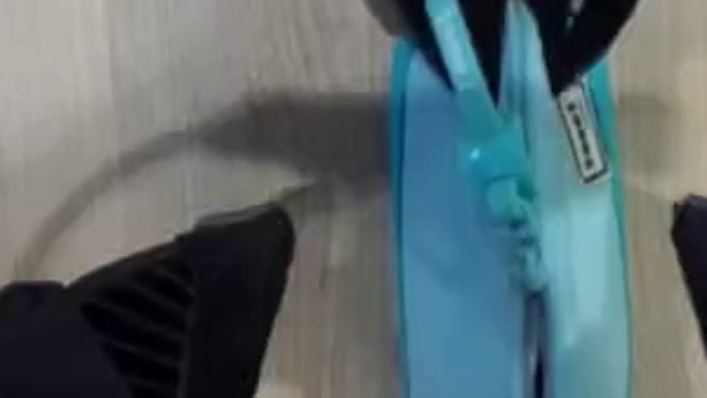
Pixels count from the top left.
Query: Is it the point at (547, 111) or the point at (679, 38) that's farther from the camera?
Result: the point at (679, 38)
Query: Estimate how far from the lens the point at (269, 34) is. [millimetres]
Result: 314mm
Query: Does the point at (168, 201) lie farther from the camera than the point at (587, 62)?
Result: yep
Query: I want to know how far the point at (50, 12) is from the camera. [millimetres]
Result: 313mm
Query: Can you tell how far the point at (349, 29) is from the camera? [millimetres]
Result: 313mm
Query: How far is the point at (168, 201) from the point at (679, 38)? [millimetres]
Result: 198mm
